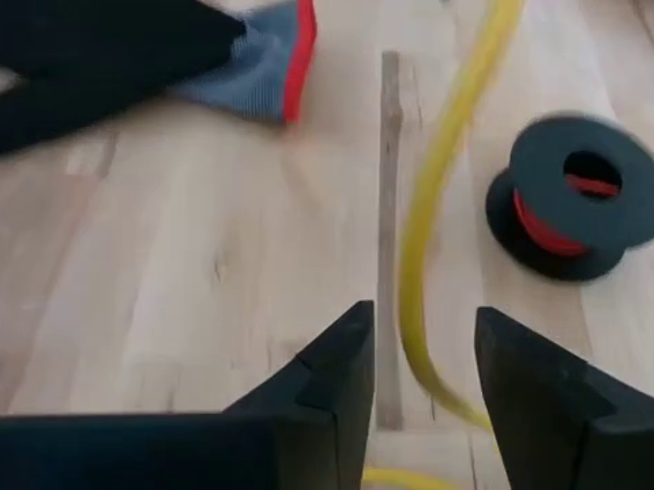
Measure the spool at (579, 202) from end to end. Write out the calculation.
True size ≈ 6.9 cm
Opposite edges: (540, 272), (620, 131)
Apparent size = sqrt((620 - 540)^2 + (272 - 131)^2) = 162 px
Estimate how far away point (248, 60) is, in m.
0.20
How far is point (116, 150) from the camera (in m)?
0.19
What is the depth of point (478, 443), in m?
0.15
